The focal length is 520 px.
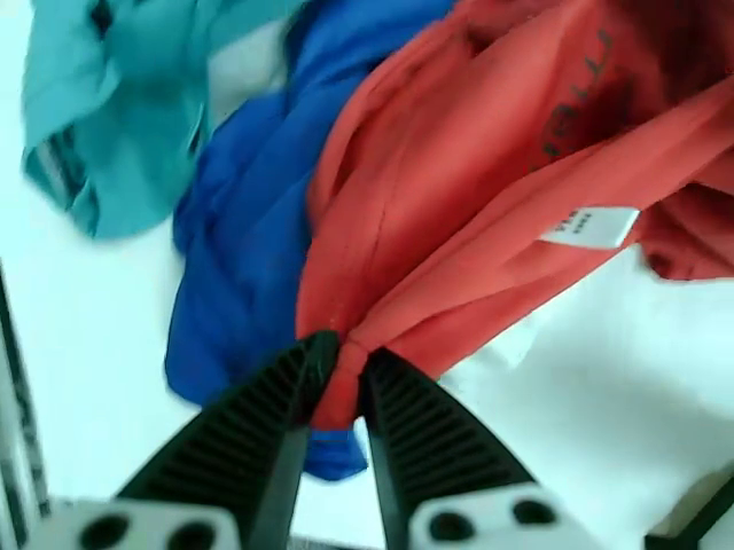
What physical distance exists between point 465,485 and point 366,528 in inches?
10.68

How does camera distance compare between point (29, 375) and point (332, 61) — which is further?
point (29, 375)

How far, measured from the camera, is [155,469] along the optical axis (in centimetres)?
8.5

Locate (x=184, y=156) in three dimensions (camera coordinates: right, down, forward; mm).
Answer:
(-94, -62, 268)

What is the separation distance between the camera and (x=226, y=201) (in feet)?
0.844

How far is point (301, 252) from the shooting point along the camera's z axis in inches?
9.05

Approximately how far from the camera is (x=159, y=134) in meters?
0.271

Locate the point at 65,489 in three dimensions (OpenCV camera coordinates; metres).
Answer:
(-0.238, 0.170, 0.410)

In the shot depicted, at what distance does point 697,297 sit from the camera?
23.8 centimetres

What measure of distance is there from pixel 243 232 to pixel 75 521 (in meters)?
0.185

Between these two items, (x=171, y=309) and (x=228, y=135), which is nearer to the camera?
(x=228, y=135)

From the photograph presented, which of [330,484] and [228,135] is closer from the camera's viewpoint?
[228,135]

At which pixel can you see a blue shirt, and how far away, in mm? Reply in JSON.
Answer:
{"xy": [242, 264], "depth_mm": 242}

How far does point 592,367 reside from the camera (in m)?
0.259

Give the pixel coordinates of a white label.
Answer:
(591, 227)

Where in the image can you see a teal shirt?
[104,115]

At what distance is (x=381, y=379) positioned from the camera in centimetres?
11.6

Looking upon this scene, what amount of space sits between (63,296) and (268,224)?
21.8cm

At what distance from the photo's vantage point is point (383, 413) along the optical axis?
0.104 meters

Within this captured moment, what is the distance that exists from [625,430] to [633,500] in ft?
0.127
